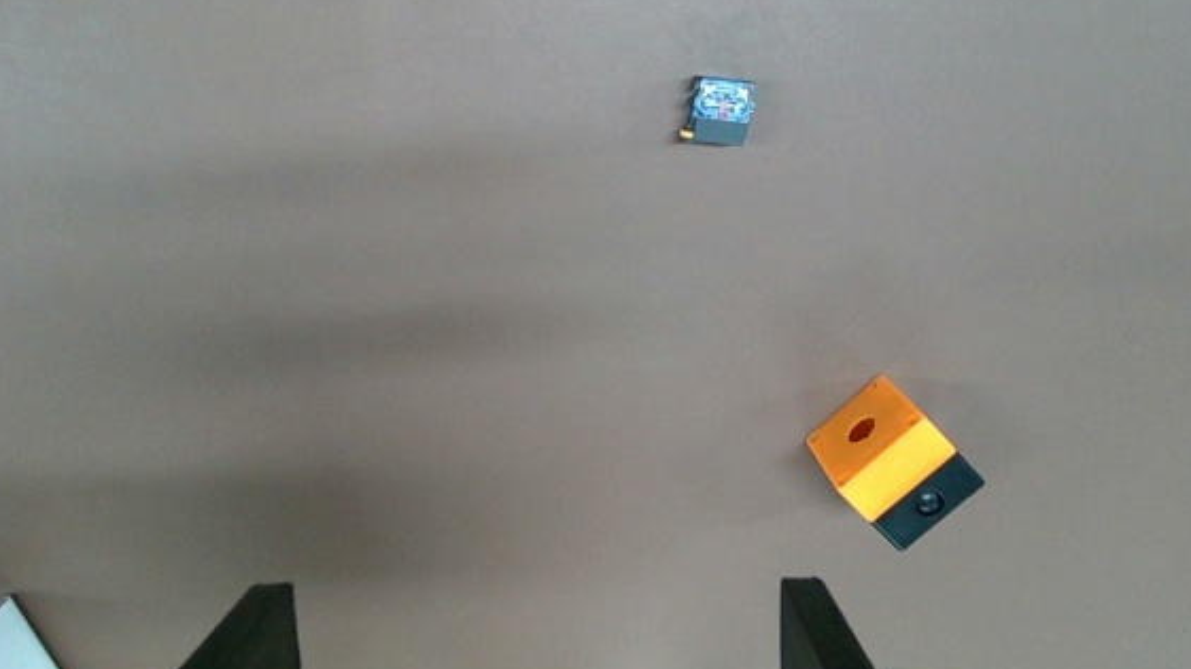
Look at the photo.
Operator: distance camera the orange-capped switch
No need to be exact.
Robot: ~511 mm
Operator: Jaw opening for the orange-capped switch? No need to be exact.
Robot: ~93 mm
